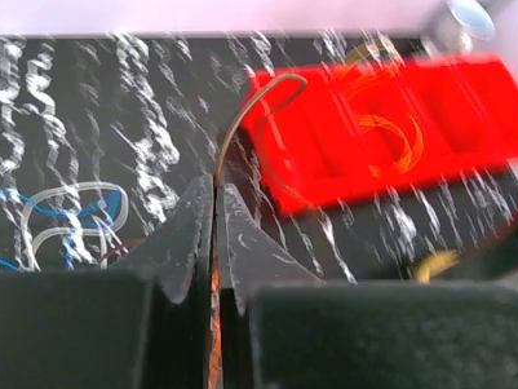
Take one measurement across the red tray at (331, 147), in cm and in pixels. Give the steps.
Actual span ≈ 18.3 cm
Opposite edges: (380, 64), (405, 186)
Span in pixels = √((405 - 380)² + (186 - 64)²) = 125 px
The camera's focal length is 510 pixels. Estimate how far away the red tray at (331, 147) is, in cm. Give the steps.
Distance = focal length · actual span / span in pixels = 510 · 18.3 / 125 = 74.7 cm
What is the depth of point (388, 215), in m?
0.711
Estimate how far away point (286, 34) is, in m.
0.850
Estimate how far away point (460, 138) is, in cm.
77.7
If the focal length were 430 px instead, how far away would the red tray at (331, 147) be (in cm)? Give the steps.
Distance = focal length · actual span / span in pixels = 430 · 18.3 / 125 = 63.0 cm
